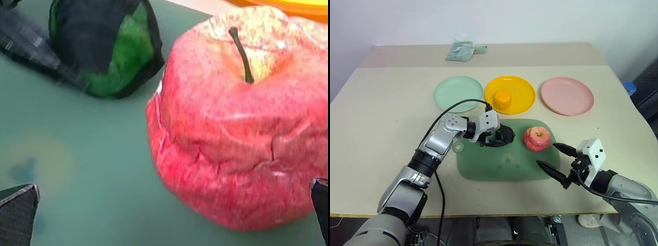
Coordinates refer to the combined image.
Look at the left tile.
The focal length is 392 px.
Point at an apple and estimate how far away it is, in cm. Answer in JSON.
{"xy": [256, 134], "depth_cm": 11.3}
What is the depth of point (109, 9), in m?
0.174
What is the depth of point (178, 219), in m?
0.160
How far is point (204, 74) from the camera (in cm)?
12.2
